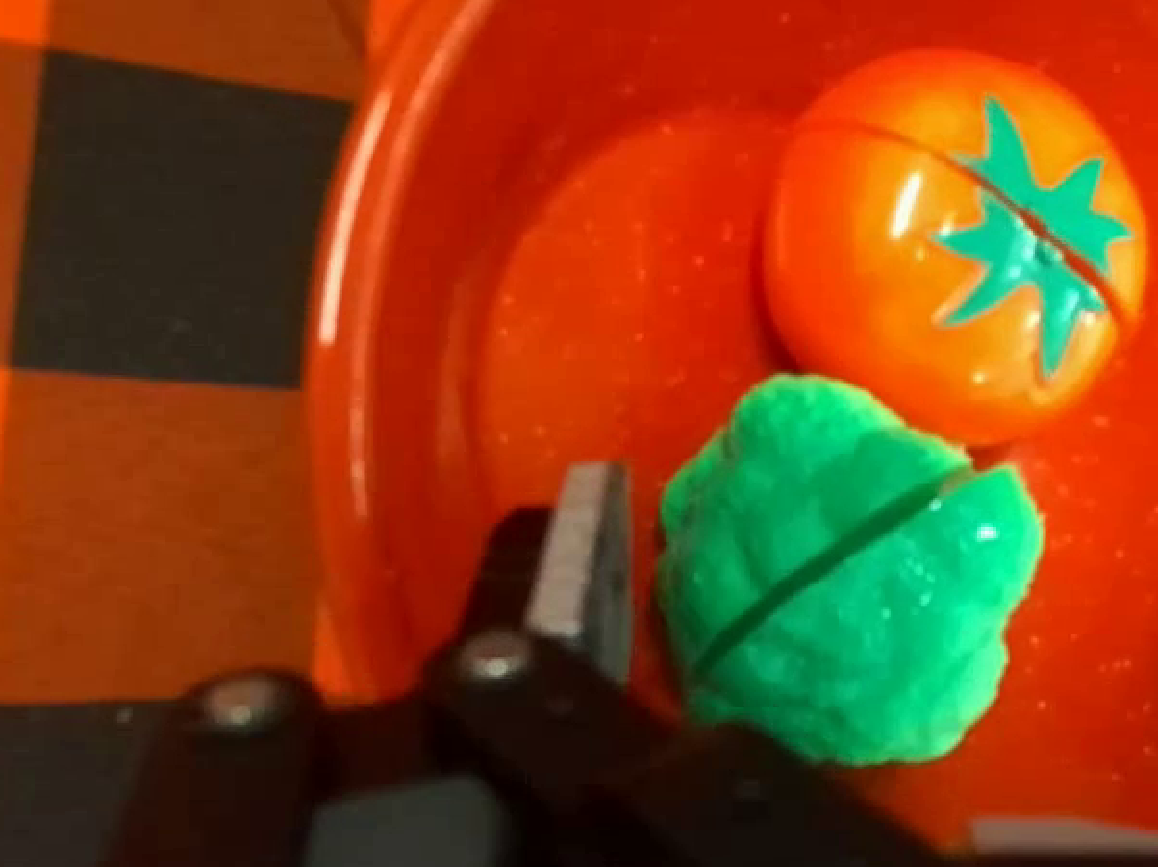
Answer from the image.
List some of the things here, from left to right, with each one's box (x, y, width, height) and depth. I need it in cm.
1. green toy vegetable: [658, 375, 385, 390], 17.3 cm
2. toy tomato: [762, 50, 383, 394], 19.2 cm

